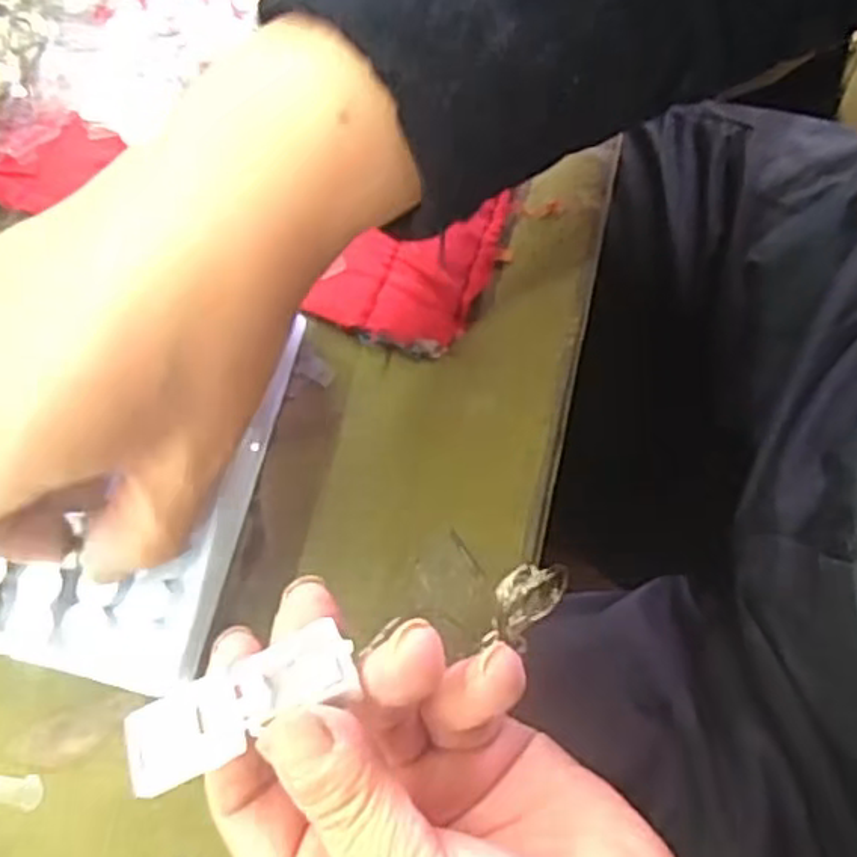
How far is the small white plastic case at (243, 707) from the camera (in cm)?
21.1
